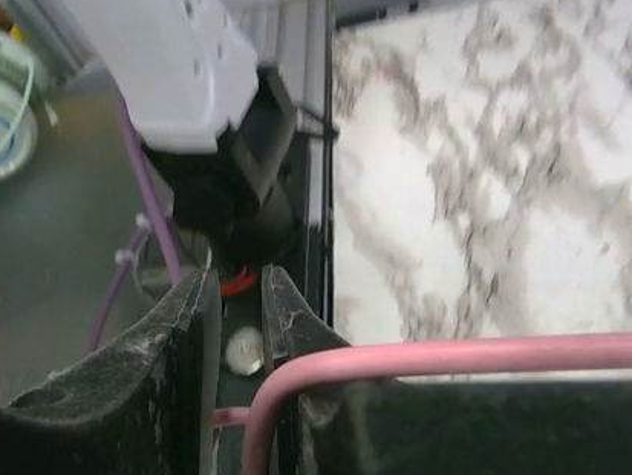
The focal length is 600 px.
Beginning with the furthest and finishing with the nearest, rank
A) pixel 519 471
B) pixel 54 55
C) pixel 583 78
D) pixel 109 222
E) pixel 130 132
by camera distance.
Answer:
1. pixel 54 55
2. pixel 109 222
3. pixel 583 78
4. pixel 130 132
5. pixel 519 471

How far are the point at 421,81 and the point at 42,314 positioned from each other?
360mm

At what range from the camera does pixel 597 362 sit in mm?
86

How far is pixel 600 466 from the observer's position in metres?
0.032

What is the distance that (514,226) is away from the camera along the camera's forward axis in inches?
15.87

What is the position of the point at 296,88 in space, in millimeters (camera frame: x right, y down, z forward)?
(-18, -134, 531)

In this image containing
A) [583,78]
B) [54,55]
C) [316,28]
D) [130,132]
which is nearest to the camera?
[130,132]

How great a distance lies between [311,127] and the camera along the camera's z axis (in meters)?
0.482

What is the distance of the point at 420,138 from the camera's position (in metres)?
0.463

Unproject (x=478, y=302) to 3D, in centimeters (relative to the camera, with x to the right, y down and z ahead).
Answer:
(9.8, 3.9, 38.1)

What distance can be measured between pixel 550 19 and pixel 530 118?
110 mm

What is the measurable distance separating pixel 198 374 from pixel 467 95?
16.36 inches

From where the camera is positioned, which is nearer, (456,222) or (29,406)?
(29,406)

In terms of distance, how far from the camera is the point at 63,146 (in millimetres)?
575

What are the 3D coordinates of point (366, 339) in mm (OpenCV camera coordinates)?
(31, 63, 386)

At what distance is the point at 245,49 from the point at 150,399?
267 millimetres

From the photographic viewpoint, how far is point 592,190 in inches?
15.84

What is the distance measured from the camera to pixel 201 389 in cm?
11.2

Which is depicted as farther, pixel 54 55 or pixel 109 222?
pixel 54 55

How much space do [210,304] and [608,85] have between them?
0.412m

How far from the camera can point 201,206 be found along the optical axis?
0.340m

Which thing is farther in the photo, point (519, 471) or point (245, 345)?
point (245, 345)

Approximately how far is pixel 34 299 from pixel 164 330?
1.410 ft
